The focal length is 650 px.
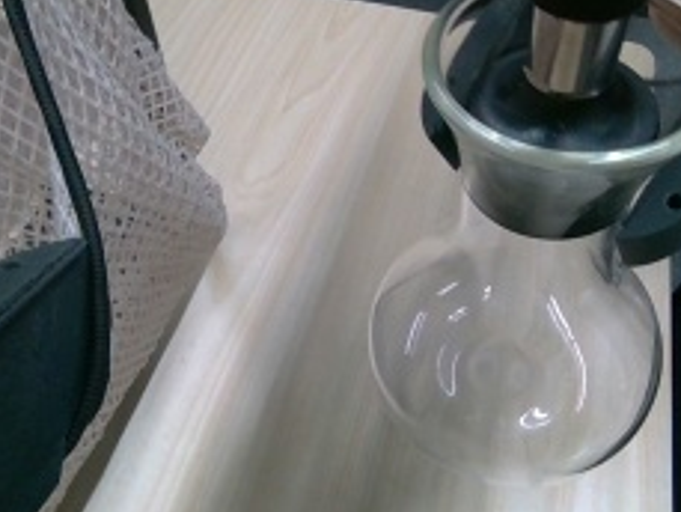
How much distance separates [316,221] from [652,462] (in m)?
0.22

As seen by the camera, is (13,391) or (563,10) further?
(563,10)

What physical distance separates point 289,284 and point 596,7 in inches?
11.28

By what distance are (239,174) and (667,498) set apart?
29.8 centimetres

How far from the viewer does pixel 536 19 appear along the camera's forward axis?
0.10m

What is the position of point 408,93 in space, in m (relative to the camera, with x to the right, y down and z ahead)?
(0.050, -0.117, 0.460)

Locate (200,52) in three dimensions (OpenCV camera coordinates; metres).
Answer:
(-0.107, -0.156, 0.491)

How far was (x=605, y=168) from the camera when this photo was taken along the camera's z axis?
0.10 m

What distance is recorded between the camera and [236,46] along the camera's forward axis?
1.625 ft

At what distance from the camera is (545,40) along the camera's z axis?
106 mm

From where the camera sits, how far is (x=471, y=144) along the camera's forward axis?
11.7 cm

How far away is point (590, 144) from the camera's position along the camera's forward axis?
0.364 ft

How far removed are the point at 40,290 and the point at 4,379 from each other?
11 millimetres

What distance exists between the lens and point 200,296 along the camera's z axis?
0.36 m

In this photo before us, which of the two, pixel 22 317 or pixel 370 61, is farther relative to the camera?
pixel 370 61

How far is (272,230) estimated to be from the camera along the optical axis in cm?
39.1

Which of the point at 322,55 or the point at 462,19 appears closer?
the point at 462,19
